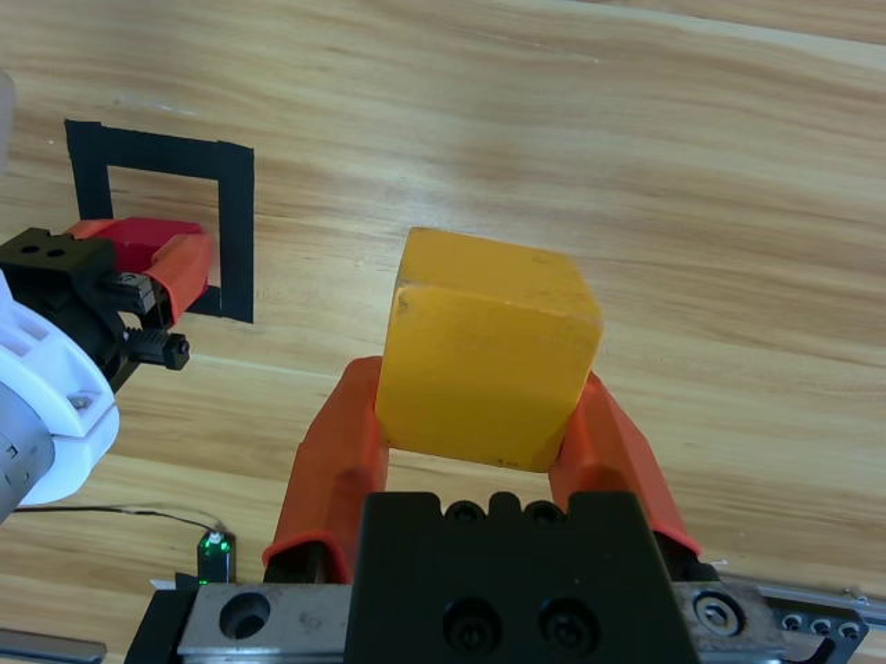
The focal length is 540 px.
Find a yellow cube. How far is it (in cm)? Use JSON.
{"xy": [496, 321], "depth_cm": 10.8}
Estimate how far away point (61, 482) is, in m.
0.20
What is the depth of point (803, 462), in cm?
34.7
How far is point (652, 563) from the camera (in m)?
0.07
